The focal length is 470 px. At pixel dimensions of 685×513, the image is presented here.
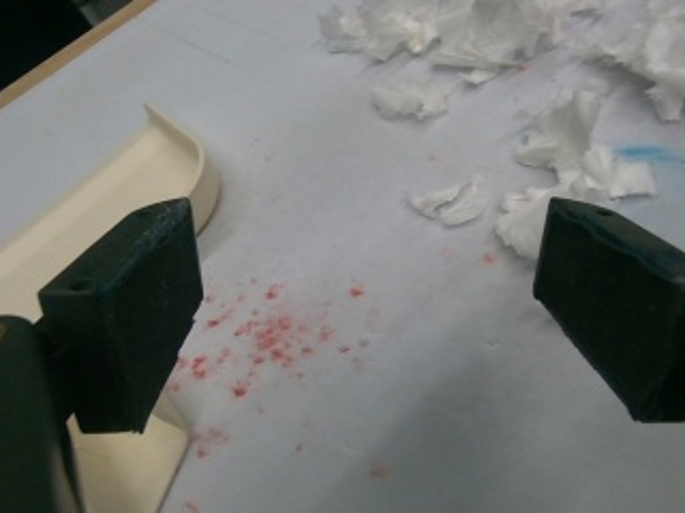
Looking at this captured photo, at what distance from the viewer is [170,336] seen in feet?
0.298

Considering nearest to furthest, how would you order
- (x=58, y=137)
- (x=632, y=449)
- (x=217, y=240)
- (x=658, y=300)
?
1. (x=658, y=300)
2. (x=632, y=449)
3. (x=217, y=240)
4. (x=58, y=137)

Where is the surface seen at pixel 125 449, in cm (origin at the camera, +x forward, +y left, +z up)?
(14.3, 6.7, -6.0)

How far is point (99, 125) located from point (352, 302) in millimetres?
221

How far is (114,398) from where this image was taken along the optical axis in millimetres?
74

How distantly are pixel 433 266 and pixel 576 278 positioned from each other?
6.6 cm

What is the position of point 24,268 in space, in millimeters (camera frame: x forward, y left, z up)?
(223, 153, -6)

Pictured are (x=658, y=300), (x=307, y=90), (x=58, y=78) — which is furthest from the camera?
(x=58, y=78)

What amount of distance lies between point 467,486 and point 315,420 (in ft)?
0.153

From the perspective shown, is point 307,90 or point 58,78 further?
point 58,78

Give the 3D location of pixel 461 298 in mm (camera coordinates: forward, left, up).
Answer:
(148, -38, -13)

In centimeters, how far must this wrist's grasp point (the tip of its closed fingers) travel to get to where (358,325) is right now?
5.3

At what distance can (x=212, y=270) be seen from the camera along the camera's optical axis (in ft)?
0.614

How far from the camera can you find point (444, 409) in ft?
0.429

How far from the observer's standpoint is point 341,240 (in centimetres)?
17.6

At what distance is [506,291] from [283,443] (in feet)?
0.270

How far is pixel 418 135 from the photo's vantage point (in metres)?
0.196

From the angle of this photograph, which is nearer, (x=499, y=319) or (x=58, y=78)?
(x=499, y=319)

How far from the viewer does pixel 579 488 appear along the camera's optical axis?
0.363 ft

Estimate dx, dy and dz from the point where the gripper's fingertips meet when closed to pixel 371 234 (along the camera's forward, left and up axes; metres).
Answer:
(0.066, -0.006, 0.004)

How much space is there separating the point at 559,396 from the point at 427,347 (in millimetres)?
39

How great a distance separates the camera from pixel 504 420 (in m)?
0.124

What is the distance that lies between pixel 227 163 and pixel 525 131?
0.134 metres

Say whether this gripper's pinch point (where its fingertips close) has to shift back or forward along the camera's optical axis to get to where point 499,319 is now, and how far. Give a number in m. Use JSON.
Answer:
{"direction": "forward", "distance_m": 0.033}

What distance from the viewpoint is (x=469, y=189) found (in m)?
0.171

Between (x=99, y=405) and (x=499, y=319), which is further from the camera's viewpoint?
(x=499, y=319)

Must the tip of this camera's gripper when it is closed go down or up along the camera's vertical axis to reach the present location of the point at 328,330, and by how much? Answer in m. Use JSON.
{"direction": "down", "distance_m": 0.029}
